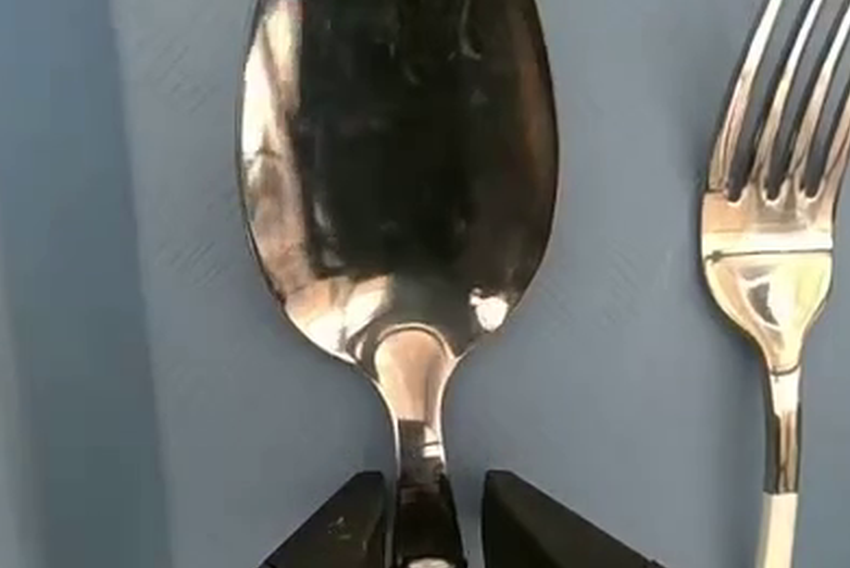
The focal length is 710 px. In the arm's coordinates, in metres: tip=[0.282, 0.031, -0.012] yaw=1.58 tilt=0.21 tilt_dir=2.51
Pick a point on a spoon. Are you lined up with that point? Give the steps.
Spoon: pixel (403, 233)
Going straight down, the gripper lands at: (434, 514)
Gap right in the image ~ -0.007 m
Gap up in the image ~ 0.042 m
Image right, in the arm's axes = (cos(yaw), sin(yaw)) = (cos(1.58), sin(1.58)) = (-0.009, 1.000)
Image up, in the arm's axes = (-sin(yaw), cos(yaw)) = (-1.000, -0.009)
Move = gap right * image right + gap up * image up = -0.007 * (-0.009, 1.000) + 0.042 * (-1.000, -0.009) = (-0.042, -0.007) m
New position = tip + move = (0.282, 0.031) + (-0.042, -0.007) = (0.240, 0.024) m
Distance to move = sqrt((-0.042)**2 + (-0.007)**2) = 0.043 m
Lined up (within 0.02 m)? 0.043 >= 0.02, so no
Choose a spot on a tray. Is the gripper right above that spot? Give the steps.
Tray: pixel (51, 320)
Going straight down, the gripper lands at: (434, 514)
Gap right in the image ~ -0.056 m
Gap up in the image ~ 0.031 m
Image right, in the arm's axes = (cos(yaw), sin(yaw)) = (cos(1.58), sin(1.58)) = (-0.009, 1.000)
Image up, in the arm's axes = (-sin(yaw), cos(yaw)) = (-1.000, -0.009)
Move = gap right * image right + gap up * image up = -0.056 * (-0.009, 1.000) + 0.031 * (-1.000, -0.009) = (-0.030, -0.056) m
New position = tip + move = (0.282, 0.031) + (-0.030, -0.056) = (0.252, -0.025) m
Distance to move = sqrt((-0.030)**2 + (-0.056)**2) = 0.064 m
Lined up (within 0.02 m)? 0.064 >= 0.02, so no
